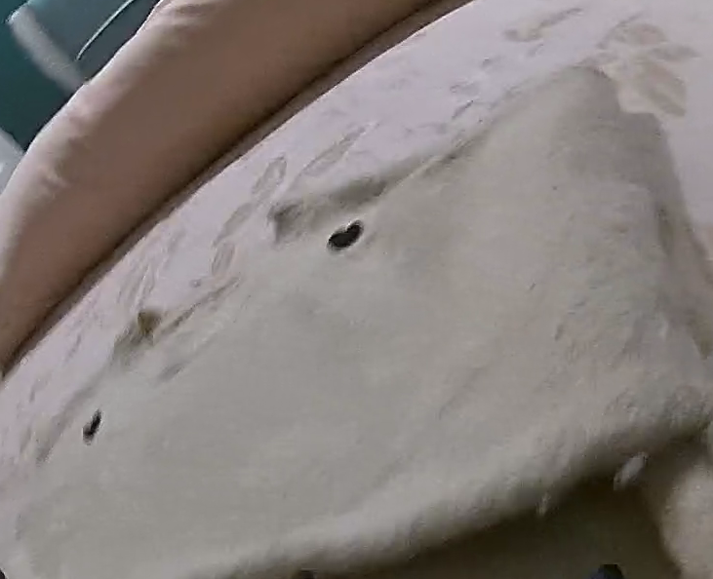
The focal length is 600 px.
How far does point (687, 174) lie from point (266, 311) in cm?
20.4

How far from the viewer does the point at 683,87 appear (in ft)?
0.771

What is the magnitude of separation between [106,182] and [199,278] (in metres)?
0.357

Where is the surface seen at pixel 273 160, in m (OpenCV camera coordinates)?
(-0.076, -0.118, 0.536)

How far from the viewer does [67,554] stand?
0.956 feet

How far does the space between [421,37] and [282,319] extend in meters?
0.357

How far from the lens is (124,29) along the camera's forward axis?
1.505 m

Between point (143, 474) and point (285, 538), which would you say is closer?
point (285, 538)

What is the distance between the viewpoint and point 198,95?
2.159 feet

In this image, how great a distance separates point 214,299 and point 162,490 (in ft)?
0.469

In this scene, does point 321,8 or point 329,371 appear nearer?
point 329,371

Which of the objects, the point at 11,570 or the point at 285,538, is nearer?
the point at 285,538

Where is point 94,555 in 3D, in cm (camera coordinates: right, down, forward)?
(-14.1, 12.7, 26.8)

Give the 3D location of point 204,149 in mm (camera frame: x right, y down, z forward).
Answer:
(-184, -173, 699)

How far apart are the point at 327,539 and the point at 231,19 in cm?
59.7

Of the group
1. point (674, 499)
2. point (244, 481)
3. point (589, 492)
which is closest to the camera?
point (674, 499)

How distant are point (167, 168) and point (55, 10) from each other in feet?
4.119

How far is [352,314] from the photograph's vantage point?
0.246 meters

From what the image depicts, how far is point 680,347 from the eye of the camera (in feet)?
0.394

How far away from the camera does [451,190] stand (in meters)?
0.248

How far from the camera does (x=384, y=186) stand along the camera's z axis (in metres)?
0.307

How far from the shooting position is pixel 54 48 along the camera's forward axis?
1.556 m

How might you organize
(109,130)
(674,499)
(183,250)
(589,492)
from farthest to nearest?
(109,130)
(183,250)
(589,492)
(674,499)
